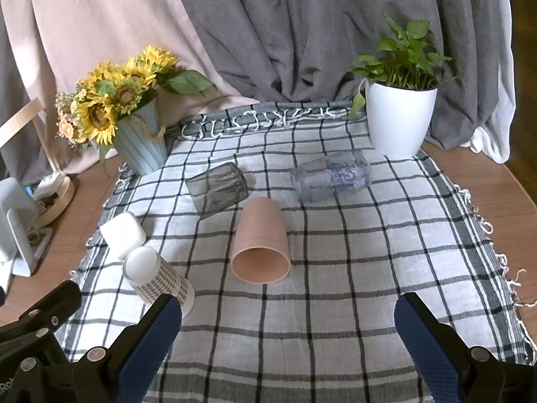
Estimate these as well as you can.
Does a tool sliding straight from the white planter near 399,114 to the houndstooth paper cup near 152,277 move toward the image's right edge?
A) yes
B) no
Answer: B
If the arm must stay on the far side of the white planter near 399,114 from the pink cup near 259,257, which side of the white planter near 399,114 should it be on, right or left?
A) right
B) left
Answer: A
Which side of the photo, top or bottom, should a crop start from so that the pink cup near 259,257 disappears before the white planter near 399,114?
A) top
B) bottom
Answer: B
